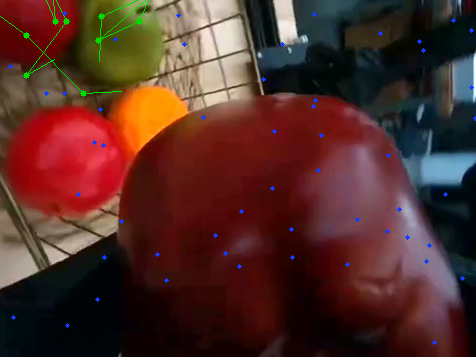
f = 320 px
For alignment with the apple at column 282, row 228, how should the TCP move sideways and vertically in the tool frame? That's 0.0 cm to the right and 2.6 cm up.
